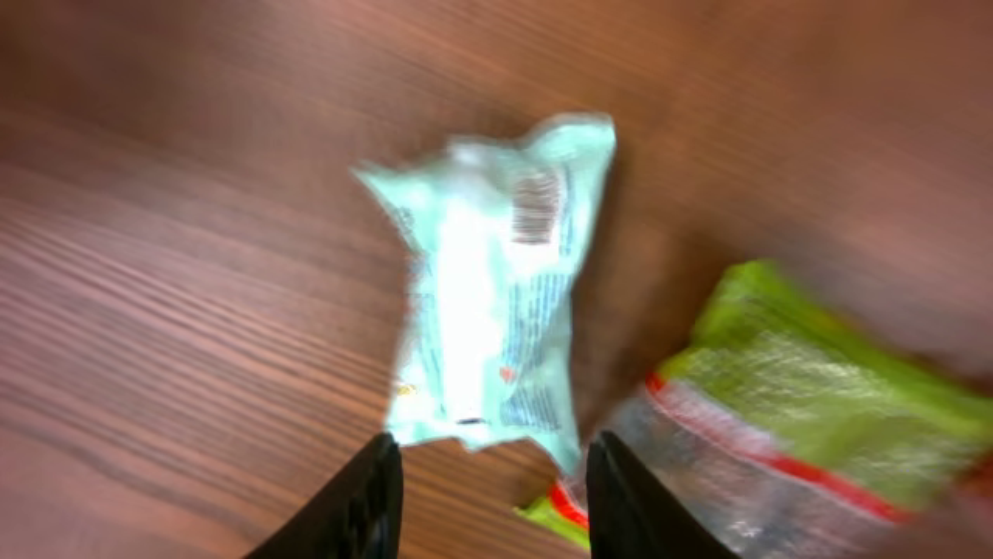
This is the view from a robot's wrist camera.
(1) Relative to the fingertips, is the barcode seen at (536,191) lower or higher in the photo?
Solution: Higher.
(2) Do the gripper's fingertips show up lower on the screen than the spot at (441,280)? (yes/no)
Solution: Yes.
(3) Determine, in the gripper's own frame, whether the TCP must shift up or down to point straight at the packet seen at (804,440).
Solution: down
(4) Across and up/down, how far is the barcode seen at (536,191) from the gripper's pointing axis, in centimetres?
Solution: right 1.3 and up 2.8
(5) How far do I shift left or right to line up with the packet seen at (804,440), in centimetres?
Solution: right 12.2
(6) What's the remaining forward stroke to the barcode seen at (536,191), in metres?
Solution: 0.081
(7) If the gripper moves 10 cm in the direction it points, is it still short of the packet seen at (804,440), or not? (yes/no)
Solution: No.
